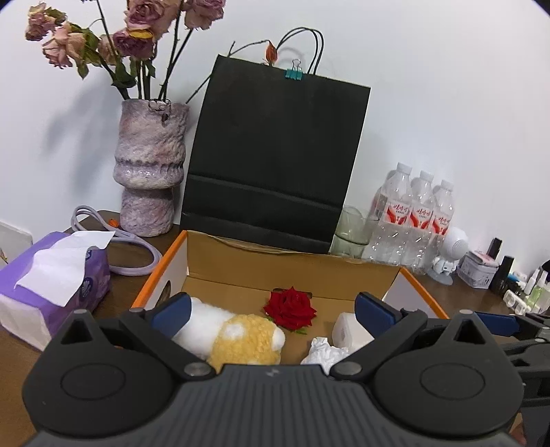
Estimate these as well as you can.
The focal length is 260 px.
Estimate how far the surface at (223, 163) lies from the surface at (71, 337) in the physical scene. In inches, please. 13.8 inches
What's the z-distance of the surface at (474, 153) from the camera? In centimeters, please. 47.1 centimeters
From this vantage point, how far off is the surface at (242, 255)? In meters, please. 0.339 meters
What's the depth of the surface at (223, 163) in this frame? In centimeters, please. 38.4 centimeters
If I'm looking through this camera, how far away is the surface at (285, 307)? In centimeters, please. 29.6 centimeters
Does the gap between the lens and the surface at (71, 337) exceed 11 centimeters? no
